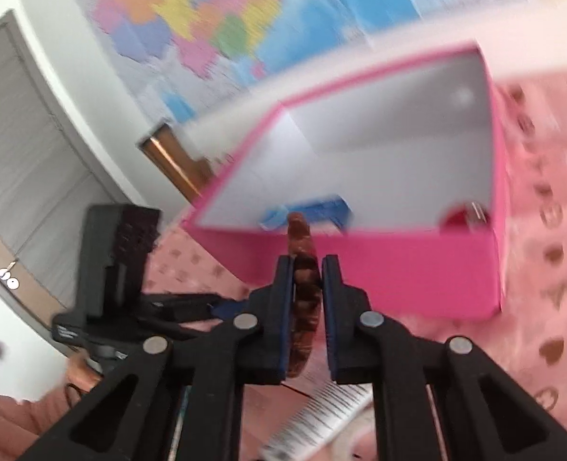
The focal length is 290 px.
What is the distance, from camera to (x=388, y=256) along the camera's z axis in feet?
0.48

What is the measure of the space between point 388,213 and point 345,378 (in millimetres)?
235

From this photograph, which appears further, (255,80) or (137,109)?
(137,109)

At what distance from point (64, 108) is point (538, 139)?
174.6 cm

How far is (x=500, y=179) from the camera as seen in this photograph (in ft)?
0.41

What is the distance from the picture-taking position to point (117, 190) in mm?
1370

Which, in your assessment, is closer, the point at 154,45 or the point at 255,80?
the point at 255,80

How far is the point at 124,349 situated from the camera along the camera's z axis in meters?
0.14

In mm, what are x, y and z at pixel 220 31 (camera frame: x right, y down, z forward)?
(-113, -324, 396)

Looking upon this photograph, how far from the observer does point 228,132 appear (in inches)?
23.79

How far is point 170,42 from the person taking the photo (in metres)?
0.47

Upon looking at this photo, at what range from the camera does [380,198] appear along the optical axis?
1.010ft

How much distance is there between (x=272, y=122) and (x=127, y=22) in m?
0.49

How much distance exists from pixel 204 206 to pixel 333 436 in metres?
0.26

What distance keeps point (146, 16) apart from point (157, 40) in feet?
0.21

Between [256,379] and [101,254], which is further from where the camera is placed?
[101,254]

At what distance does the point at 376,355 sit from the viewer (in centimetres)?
7.8

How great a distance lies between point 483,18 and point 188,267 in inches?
20.98

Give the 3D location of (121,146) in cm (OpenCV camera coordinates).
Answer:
(-71.9, -34.2, 110.5)

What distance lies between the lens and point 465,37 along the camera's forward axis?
22.4cm

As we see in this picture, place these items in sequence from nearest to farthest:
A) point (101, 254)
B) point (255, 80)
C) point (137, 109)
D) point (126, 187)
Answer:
point (101, 254) < point (255, 80) < point (137, 109) < point (126, 187)

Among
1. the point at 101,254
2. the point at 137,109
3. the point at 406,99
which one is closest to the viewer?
the point at 101,254

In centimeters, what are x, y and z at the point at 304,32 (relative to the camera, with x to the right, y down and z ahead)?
(2.4, -26.7, 33.0)
